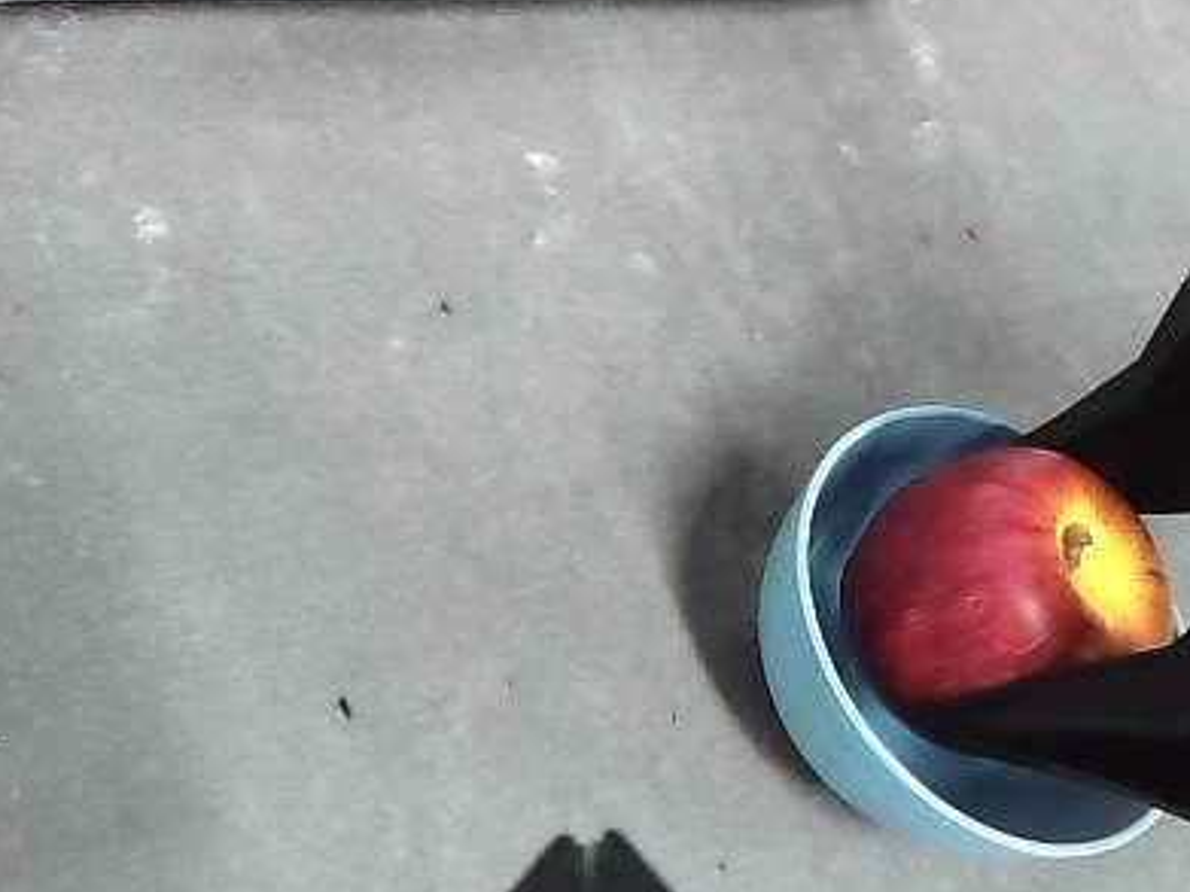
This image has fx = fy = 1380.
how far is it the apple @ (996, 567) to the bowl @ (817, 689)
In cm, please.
5.2
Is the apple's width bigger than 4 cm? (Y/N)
Y
